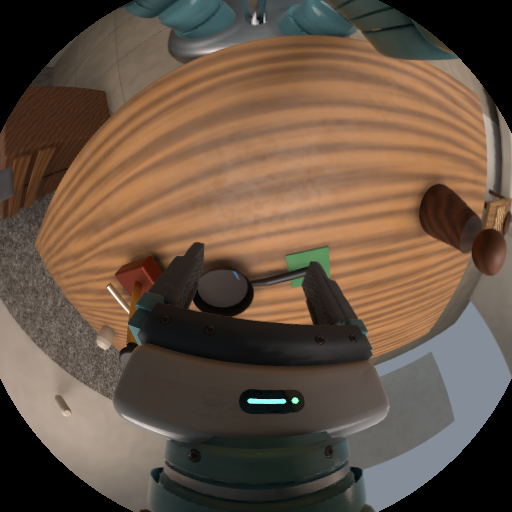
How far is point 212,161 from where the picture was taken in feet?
0.902

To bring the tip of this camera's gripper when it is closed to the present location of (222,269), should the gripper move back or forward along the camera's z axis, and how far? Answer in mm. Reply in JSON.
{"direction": "forward", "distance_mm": 205}

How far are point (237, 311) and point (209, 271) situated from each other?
14.3cm

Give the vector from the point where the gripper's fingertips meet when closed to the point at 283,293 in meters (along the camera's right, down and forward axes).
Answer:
(0.073, 0.091, 0.288)

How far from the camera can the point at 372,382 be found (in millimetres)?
40

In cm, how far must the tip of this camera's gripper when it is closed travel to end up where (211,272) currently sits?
26.2

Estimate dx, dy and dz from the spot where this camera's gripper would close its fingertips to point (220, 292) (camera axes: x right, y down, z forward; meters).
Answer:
(-0.090, 0.084, 0.267)

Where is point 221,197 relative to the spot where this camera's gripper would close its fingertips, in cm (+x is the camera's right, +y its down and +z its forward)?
(-6.7, -12.2, 16.0)

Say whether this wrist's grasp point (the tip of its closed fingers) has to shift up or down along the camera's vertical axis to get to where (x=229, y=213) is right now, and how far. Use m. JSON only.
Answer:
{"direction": "up", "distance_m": 0.093}

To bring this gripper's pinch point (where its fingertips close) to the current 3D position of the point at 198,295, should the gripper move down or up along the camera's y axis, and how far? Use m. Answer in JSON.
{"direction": "down", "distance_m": 0.091}

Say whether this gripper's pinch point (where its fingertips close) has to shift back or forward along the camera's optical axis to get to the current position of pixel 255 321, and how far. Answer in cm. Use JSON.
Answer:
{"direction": "back", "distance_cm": 8.8}

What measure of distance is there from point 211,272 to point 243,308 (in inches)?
4.92

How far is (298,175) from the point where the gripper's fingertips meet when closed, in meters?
0.217

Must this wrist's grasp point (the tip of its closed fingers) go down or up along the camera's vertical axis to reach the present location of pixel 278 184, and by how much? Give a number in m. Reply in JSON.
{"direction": "up", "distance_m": 0.140}

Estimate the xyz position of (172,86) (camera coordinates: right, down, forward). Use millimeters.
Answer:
(-160, -325, 182)

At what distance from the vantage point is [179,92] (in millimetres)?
193

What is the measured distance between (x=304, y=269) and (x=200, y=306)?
26.8 cm

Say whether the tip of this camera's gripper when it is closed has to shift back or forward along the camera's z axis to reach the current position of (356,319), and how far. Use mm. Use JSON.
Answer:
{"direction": "back", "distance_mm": 68}

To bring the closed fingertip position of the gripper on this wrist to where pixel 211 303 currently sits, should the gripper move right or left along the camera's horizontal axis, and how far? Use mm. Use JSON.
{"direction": "left", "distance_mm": 118}

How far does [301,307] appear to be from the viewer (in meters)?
0.470
